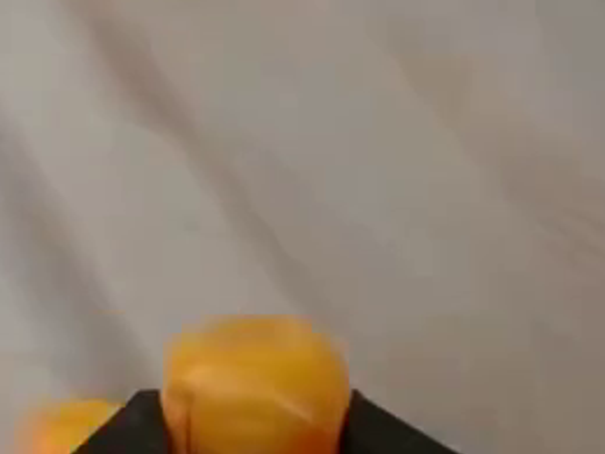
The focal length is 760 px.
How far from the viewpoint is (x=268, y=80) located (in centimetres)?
18.9

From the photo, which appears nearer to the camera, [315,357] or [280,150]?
[315,357]

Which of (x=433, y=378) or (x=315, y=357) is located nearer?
(x=315, y=357)

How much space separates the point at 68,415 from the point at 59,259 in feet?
0.17

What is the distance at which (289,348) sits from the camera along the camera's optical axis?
3.87 inches

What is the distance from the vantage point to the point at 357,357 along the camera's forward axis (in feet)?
0.57

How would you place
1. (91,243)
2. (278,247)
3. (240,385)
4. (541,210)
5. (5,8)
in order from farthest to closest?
(5,8) → (91,243) → (278,247) → (541,210) → (240,385)

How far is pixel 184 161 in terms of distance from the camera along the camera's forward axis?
0.643ft

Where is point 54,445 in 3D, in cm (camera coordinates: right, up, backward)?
(-5.9, -5.2, -17.1)

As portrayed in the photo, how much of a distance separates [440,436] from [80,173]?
0.12 meters

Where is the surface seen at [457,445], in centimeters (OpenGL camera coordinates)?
(3.2, -4.6, -16.5)

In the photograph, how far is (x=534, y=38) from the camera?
0.17m

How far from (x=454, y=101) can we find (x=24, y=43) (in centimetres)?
12.8

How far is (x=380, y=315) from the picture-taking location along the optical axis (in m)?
0.17

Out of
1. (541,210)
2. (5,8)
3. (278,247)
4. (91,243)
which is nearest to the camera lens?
(541,210)

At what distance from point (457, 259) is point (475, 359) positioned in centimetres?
2.1

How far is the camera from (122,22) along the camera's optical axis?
8.17 inches

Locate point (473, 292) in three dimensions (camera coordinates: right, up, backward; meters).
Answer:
(0.035, -0.014, -0.167)

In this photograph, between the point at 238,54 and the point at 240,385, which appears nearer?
the point at 240,385

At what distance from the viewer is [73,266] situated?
0.679 feet

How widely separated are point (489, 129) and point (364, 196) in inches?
1.16

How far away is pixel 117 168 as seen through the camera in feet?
0.67

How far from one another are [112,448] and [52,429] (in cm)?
10.4
